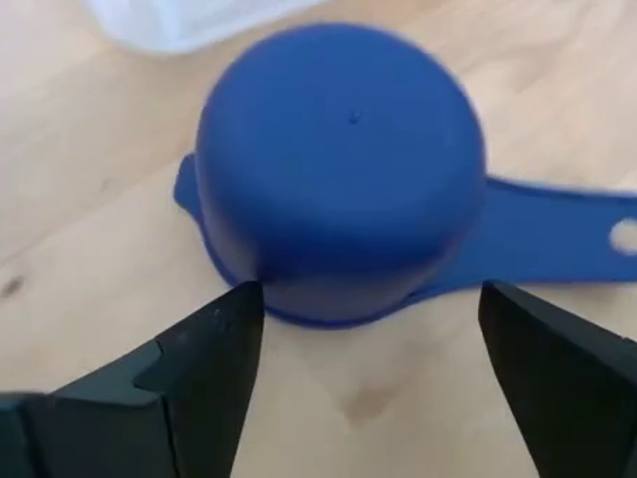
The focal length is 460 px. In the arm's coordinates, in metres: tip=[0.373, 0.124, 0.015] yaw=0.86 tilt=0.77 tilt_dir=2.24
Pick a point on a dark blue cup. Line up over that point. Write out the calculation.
Dark blue cup: pixel (348, 155)
Where the gripper would land: (366, 312)
Gap right in the image ≈ -0.010 m
Gap up in the image ≈ 0.028 m
Image right, in the arm's axes = (cos(yaw), sin(yaw)) = (cos(0.86), sin(0.86)) = (0.652, 0.758)
Image up, in the arm's axes = (-sin(yaw), cos(yaw)) = (-0.758, 0.652)
Move = gap right * image right + gap up * image up = -0.010 * (0.652, 0.758) + 0.028 * (-0.758, 0.652) = (-0.028, 0.011) m
Goal = tip + move = (0.373, 0.124) + (-0.028, 0.011) = (0.345, 0.135) m
Distance to move = sqrt((-0.028)^2 + 0.011^2) = 0.030 m
Lined up to begin with (within 0.02 m)? 0.030 >= 0.02, so no
